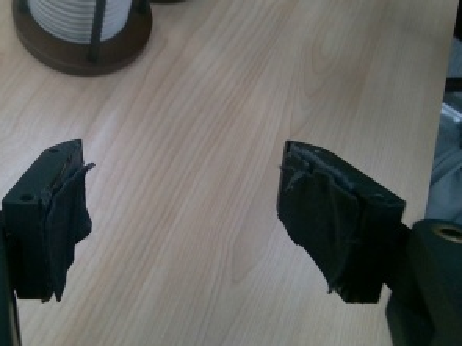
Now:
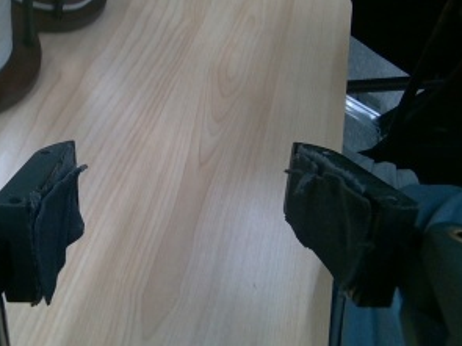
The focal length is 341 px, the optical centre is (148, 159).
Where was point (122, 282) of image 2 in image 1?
[217, 231]
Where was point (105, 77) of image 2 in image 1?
[206, 47]
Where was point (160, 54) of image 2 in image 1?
[257, 28]
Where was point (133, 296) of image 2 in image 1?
[226, 244]
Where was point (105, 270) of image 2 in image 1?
[202, 218]
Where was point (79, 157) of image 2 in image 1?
[181, 116]
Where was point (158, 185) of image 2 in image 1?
[252, 149]
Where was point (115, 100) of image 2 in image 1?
[214, 69]
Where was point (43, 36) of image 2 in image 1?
[153, 6]
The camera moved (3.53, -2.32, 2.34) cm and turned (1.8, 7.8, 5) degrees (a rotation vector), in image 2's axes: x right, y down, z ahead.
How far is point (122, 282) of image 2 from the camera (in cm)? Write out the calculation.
Match in image 1: (217, 231)
Lens distortion: small
With the camera's turn undone = (217, 231) rotated by (-1.8, -7.8, -5) degrees = (176, 237)
Shift in x = 176 − 122 = 54 px
Pixels from centre = 176 − 148 = 28 px
Depth = (focal length × move right − pixels from centre × move ahead) ÷ shift = (341 × 3.53 − 28 × 2.34) ÷ 54 = (1203.73 − 65.52) ÷ 54 = 1138.21 ÷ 54 = 21.1 cm
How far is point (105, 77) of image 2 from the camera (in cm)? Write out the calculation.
Match in image 1: (206, 47)
Lens distortion: small
With the camera's turn undone = (206, 47) rotated by (-1.8, -7.8, -5) degrees = (149, 57)
Shift in x = 149 − 105 = 44 px
Pixels from centre = 149 − 148 = 1 px
Depth = (focal length × move right − pixels from centre × move ahead) ÷ shift = (341 × 3.53 − 1 × 2.34) ÷ 44 = (1203.73 − 2.34) ÷ 44 = 1201.39 ÷ 44 = 27.3 cm
